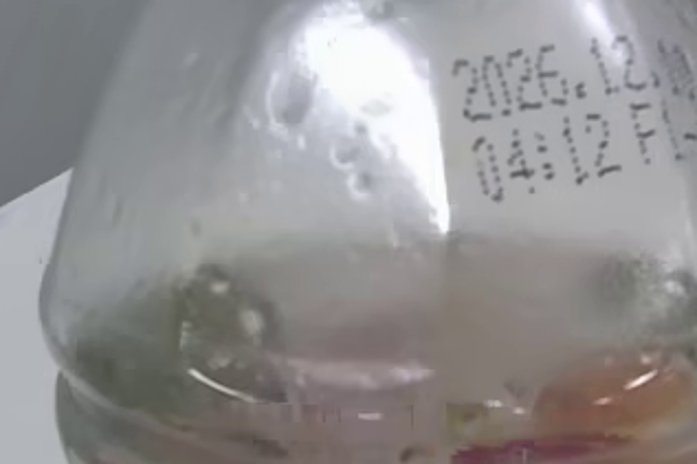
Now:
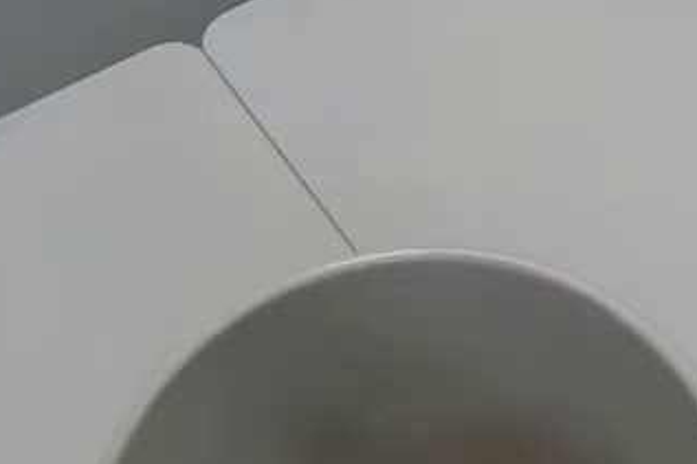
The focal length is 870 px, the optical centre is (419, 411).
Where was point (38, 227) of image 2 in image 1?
[37, 335]
